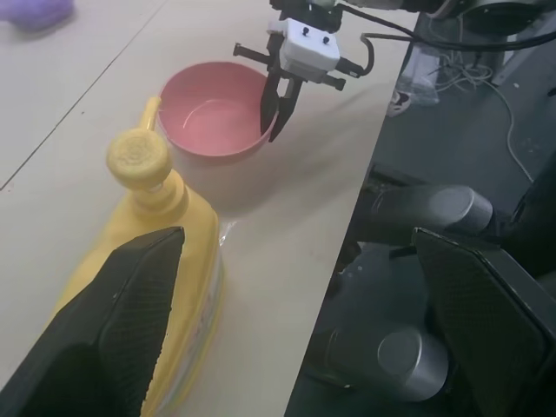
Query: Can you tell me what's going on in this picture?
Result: A robot gripper with black fingers holds the rim of a pink bowl on a pale table, while a yellow pump bottle sits between the dark jaws in the foreground.
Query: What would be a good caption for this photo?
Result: Two robot grippers at work on a tabletop.
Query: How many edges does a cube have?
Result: A cube has twelve edges.
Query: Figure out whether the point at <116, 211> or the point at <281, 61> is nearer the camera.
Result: the point at <116, 211>
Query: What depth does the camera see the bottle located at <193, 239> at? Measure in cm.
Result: 20.8cm
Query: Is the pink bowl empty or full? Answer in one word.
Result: Empty
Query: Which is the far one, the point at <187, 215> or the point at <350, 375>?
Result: the point at <350, 375>
